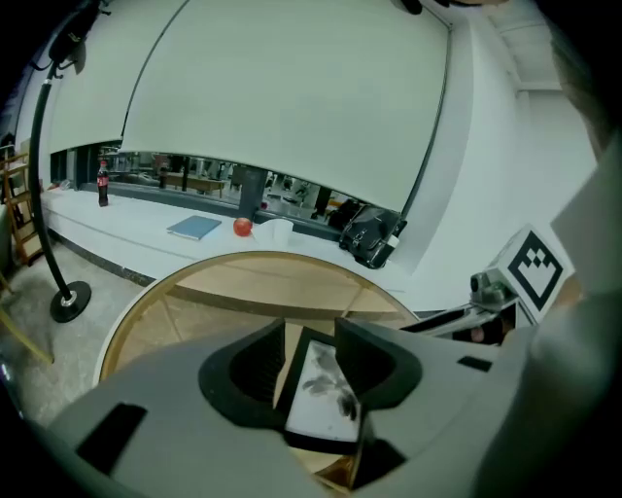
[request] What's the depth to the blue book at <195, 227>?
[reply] 20.1 inches.
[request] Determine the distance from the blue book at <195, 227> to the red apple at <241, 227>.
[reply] 7.9 inches.
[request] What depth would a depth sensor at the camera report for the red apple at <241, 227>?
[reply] 21.9 inches.
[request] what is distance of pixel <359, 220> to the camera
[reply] 29.9 inches.
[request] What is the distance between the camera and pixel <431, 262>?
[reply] 28.0 inches.
